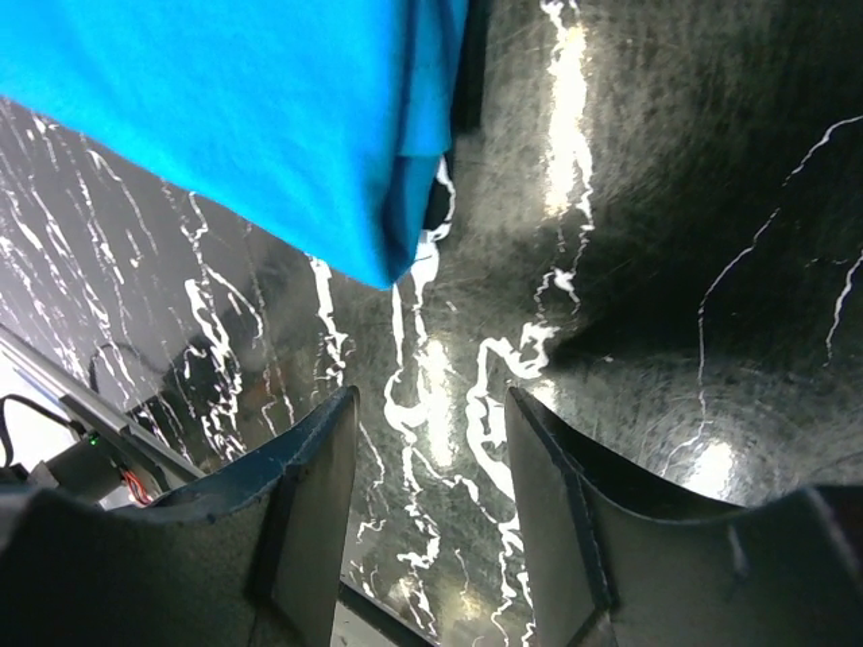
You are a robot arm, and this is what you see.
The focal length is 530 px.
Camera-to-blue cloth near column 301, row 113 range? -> About 126 mm
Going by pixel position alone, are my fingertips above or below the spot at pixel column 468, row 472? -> Above
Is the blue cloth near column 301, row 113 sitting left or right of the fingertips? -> Left
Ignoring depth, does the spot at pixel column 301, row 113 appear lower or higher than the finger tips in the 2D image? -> Higher
